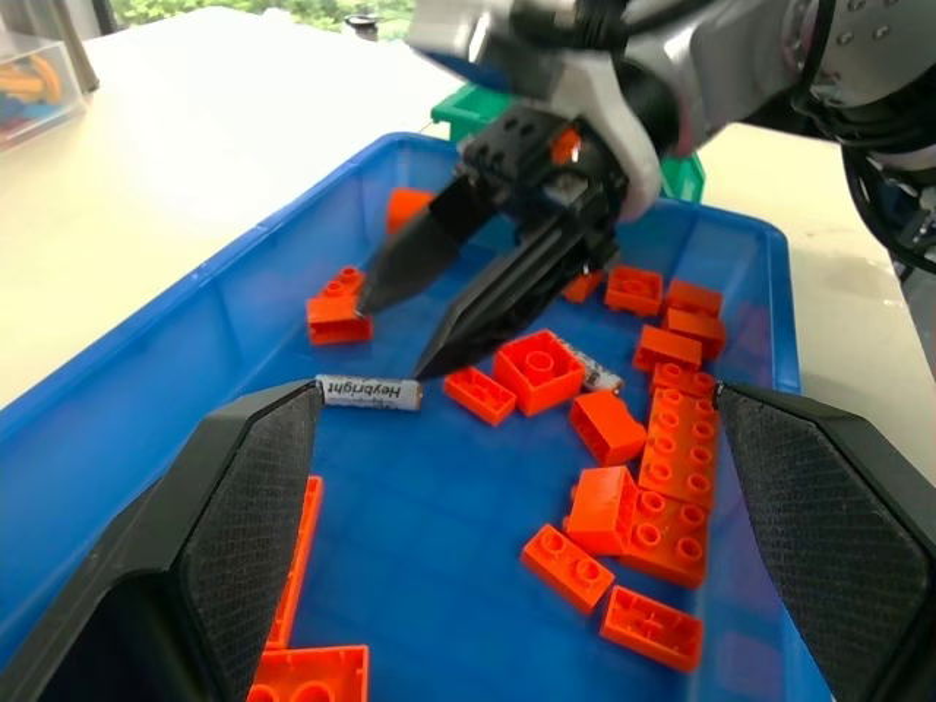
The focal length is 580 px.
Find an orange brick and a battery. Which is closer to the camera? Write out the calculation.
Orange brick: pixel (571, 571), depth ~ 19.6 cm
Battery: pixel (345, 391), depth ~ 25.2 cm
Comparison: 19.6 < 25.2
Closer to the camera: orange brick
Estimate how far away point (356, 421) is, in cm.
25.2
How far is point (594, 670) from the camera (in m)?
0.181
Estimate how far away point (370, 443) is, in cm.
24.4
